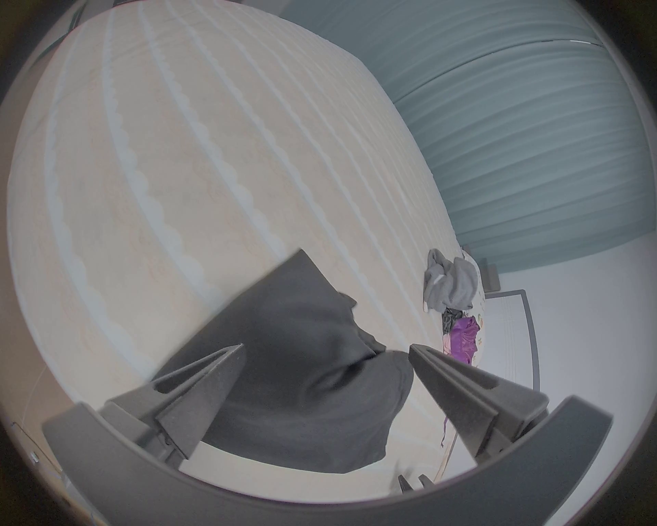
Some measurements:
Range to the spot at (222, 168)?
14.4 cm
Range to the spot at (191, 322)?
11.0 cm
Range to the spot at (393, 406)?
22.9 cm
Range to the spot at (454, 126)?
88.3 cm
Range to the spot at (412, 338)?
32.9 cm
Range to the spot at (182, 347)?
10.1 cm
